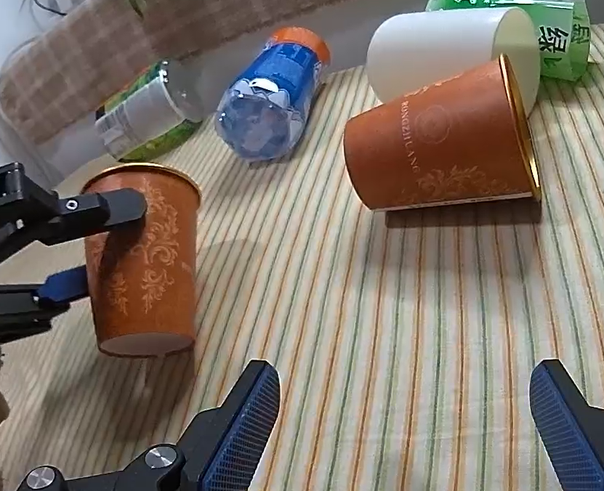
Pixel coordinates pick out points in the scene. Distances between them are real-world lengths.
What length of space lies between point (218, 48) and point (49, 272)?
29.5 cm

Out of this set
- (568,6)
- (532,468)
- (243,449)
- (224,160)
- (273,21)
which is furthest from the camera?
(273,21)

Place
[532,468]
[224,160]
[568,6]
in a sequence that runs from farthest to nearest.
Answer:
[224,160]
[568,6]
[532,468]

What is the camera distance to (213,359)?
0.223m

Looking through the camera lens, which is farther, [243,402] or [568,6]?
[568,6]

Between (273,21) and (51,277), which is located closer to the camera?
(51,277)

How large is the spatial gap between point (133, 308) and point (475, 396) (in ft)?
0.511

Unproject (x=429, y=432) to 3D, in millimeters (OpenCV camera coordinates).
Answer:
(44, 69, 149)

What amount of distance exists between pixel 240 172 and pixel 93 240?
15.7 cm

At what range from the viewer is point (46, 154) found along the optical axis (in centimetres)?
63.2

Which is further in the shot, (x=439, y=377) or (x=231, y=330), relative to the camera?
(x=231, y=330)

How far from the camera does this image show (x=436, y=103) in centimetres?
18.4

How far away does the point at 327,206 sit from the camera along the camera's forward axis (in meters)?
0.268

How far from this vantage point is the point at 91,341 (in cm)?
28.6

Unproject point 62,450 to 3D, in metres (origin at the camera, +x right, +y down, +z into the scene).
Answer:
(-0.156, 0.122, 0.228)

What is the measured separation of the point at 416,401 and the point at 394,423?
1.2 cm

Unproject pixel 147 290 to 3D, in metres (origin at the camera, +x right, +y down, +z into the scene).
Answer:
(-0.075, 0.021, 0.206)

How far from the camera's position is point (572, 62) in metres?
0.237

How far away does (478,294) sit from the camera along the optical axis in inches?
7.09

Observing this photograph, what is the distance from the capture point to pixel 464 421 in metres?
0.146

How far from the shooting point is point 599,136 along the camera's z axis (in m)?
0.210

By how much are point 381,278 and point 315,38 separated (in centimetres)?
25.6

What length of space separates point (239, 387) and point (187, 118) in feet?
1.263
